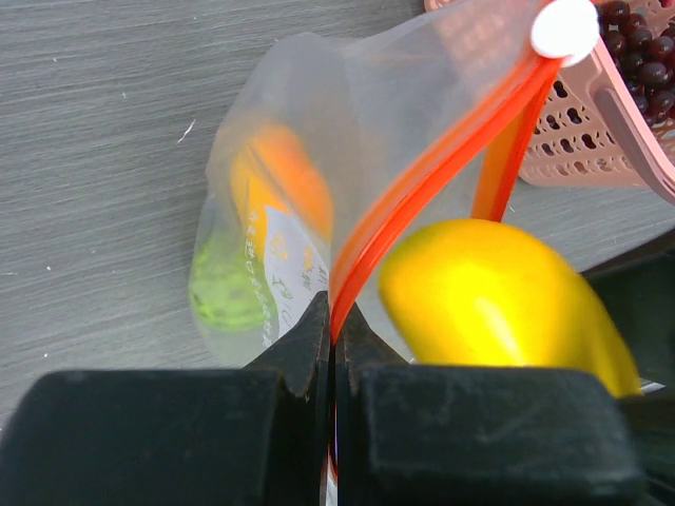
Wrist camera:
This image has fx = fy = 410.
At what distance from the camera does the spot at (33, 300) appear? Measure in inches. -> 13.3 in.
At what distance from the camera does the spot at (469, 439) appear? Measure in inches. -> 1.2 in.
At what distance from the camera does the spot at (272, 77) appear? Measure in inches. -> 14.4 in.
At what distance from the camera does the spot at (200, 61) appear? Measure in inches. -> 13.8 in.
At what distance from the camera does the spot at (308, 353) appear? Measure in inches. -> 3.6 in.
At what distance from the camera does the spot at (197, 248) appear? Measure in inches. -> 14.1 in.
